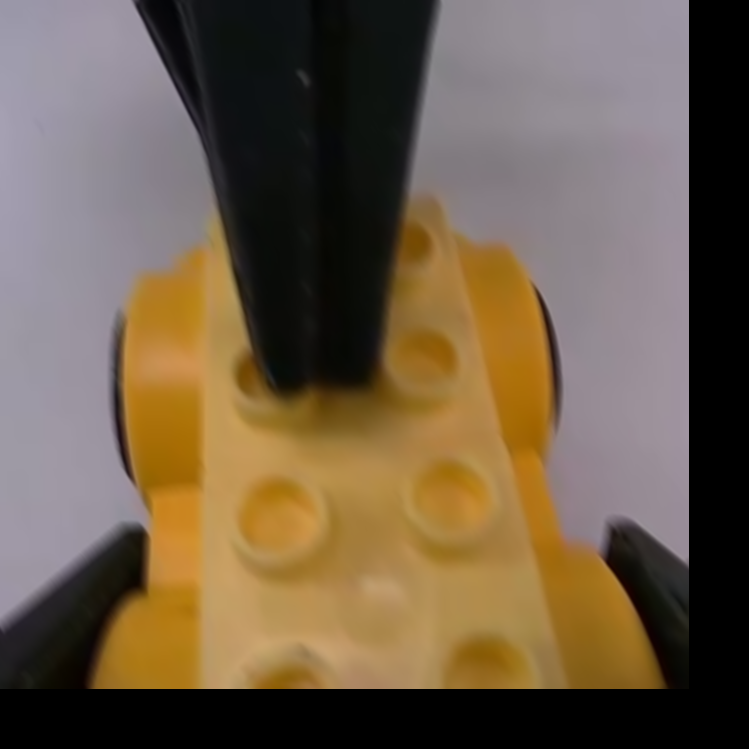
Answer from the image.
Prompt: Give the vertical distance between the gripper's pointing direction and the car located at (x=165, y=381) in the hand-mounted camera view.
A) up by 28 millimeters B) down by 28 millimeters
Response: A

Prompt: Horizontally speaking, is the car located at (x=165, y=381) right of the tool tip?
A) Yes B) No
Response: B

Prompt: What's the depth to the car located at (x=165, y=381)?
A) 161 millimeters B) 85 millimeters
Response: B

